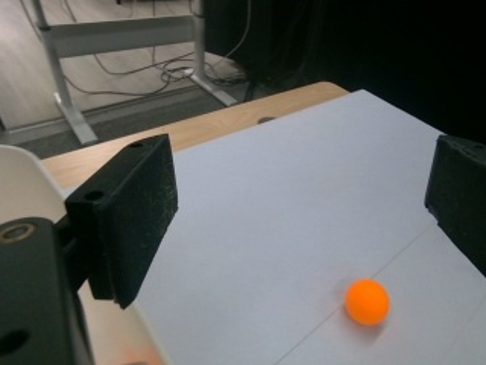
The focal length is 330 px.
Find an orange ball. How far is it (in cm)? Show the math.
Pixel: (366, 304)
Edge pixels: (351, 317), (382, 287)
Apparent size = sqrt((382 - 351)**2 + (317 - 287)**2) = 43 px
True size ~ 3.8 cm
Depth = focal length * true size / apparent size = 330 * 3.8 / 43 = 29.2 cm
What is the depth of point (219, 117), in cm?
60.1
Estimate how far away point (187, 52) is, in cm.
255.5
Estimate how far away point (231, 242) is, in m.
0.362
